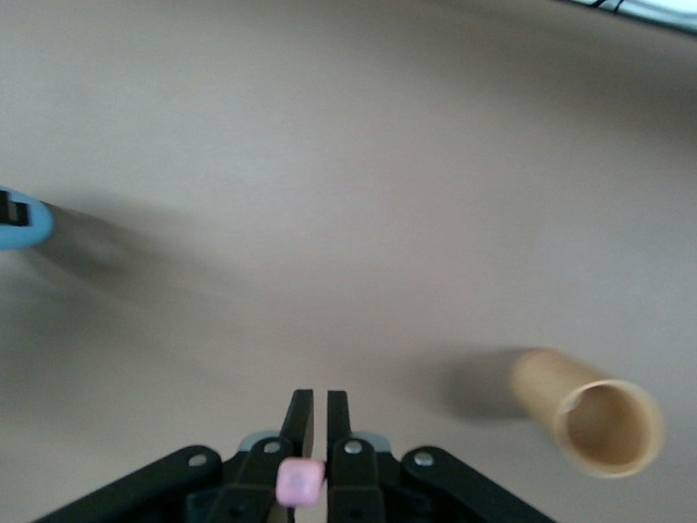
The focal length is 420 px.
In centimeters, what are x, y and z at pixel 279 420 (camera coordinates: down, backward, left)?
(18.2, -48.8, 8.4)

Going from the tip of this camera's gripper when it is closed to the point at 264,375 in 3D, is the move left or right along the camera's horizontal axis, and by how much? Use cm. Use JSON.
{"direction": "left", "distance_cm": 9.0}

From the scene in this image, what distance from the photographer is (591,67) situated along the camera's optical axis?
460 mm

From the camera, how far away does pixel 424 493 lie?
10.2 cm

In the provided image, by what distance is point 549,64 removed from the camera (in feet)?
1.517

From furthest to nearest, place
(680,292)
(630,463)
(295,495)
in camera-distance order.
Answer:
1. (680,292)
2. (630,463)
3. (295,495)

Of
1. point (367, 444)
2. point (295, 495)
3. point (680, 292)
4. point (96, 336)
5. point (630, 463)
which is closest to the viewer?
point (295, 495)

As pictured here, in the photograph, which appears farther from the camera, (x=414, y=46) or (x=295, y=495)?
(x=414, y=46)

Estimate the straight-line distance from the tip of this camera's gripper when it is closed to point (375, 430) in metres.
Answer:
0.347

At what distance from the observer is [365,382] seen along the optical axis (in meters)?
0.481

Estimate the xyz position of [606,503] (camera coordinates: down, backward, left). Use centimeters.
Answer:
(27.2, -47.1, -28.8)

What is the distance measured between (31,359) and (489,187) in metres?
0.576

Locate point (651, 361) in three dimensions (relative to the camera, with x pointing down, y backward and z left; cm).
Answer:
(10.9, -46.4, -33.4)

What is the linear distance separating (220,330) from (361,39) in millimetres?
369

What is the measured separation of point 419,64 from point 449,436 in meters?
0.421

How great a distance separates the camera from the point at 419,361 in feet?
1.566

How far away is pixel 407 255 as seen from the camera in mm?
475

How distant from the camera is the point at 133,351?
1.624 ft

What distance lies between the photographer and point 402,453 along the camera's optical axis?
48.1cm

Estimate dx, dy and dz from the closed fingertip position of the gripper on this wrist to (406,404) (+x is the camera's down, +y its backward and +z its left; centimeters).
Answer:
(10.2, -31.6, -7.4)

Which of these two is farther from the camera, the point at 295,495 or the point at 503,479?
the point at 503,479

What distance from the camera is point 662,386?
46.4cm

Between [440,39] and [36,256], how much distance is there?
1.755 ft

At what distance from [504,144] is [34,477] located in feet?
2.228

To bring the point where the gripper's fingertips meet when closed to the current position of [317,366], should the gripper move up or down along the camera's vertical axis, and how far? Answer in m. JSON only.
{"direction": "down", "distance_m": 0.059}

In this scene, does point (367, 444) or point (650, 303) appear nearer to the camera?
point (367, 444)

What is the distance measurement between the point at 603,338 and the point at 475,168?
0.238 metres
